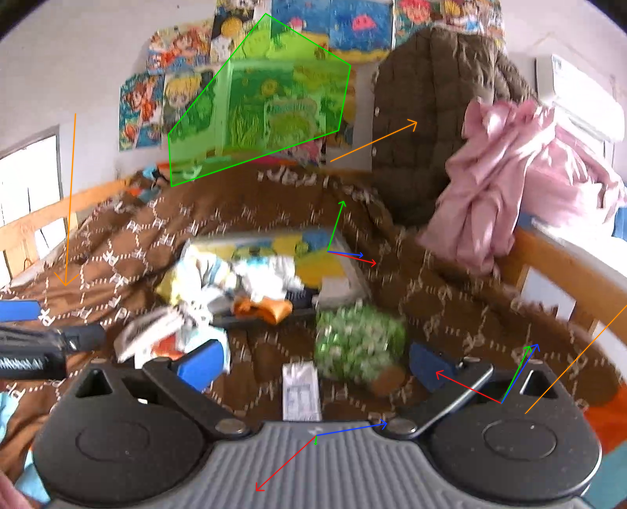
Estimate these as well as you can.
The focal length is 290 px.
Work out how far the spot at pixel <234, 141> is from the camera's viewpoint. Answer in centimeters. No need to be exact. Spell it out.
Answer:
One hundred nine centimetres
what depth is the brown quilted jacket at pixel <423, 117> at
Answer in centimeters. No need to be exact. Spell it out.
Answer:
Sixty-nine centimetres
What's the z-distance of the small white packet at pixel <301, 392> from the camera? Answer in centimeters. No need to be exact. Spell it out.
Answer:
Thirty-one centimetres
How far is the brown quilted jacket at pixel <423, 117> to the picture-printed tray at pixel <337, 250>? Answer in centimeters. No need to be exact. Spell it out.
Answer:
Forty-six centimetres
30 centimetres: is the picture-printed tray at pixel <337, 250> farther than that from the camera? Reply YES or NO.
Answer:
YES
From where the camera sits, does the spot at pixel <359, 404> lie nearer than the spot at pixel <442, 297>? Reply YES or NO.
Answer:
YES
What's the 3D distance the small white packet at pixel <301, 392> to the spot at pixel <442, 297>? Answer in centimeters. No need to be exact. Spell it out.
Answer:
Twenty-six centimetres
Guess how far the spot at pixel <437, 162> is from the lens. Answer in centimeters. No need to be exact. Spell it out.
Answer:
Sixty-five centimetres
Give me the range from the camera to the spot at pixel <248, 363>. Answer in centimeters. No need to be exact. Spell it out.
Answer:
Thirty-nine centimetres
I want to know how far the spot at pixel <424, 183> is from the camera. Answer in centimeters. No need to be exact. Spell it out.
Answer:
Seventy centimetres
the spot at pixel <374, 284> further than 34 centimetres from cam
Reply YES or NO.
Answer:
YES
